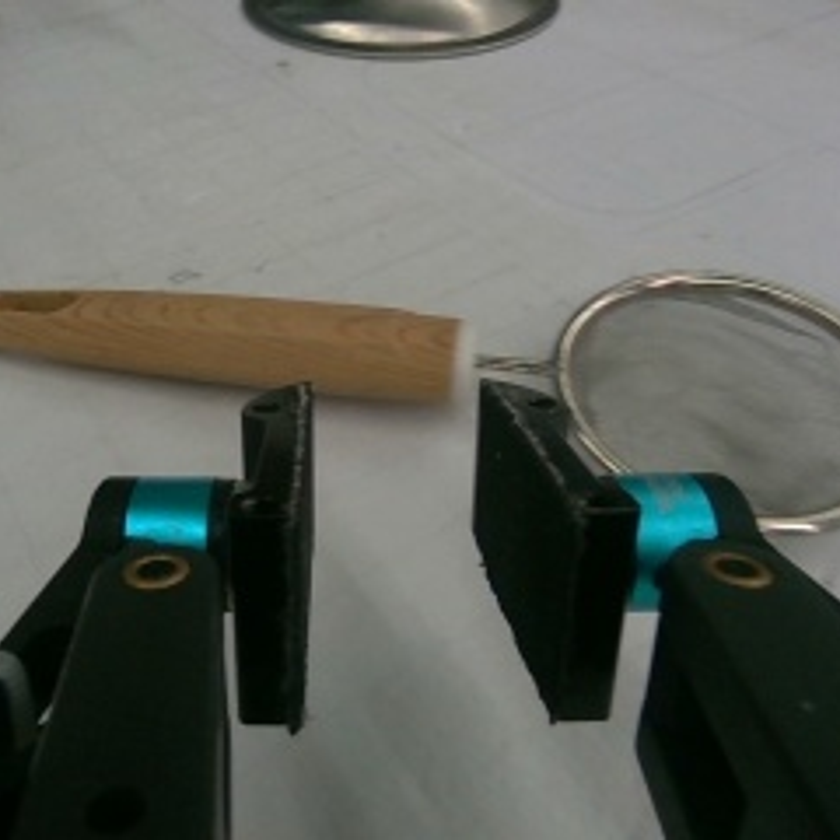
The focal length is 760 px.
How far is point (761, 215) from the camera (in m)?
0.23
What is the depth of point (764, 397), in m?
0.17
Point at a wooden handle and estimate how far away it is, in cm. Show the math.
Position in the image: (264, 341)
Endpoints: (208, 378), (216, 294)
Size in pixels = √((216 - 208)² + (378 - 294)²) = 84 px
True size ≈ 1.9 cm
Depth = focal length · true size / size in pixels = 760 · 1.9 / 84 = 17.2 cm
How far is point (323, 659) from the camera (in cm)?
13.2
